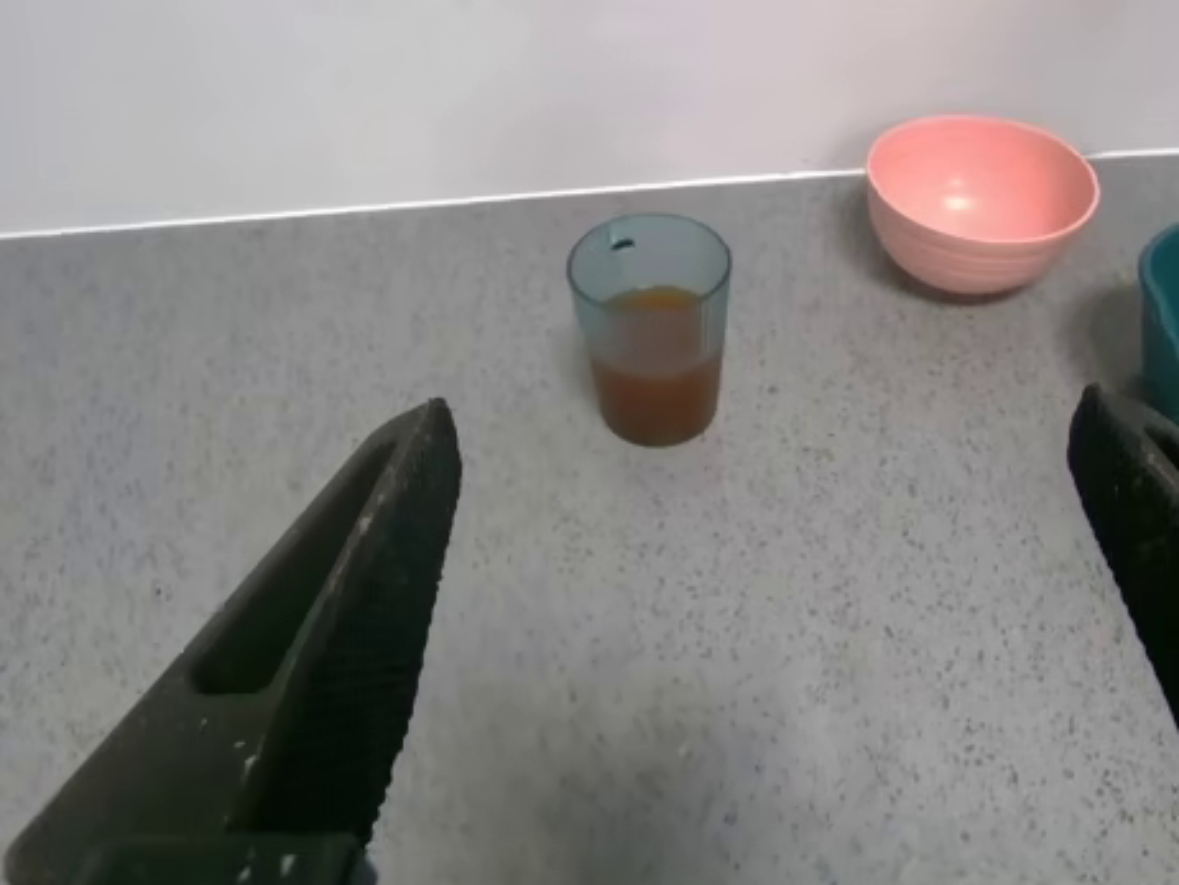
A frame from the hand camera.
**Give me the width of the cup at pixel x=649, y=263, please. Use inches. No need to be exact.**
3 inches

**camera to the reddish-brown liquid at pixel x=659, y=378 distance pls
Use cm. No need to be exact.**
43 centimeters

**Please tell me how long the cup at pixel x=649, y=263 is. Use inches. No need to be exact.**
5 inches

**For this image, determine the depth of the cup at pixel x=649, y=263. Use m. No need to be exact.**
0.46 meters

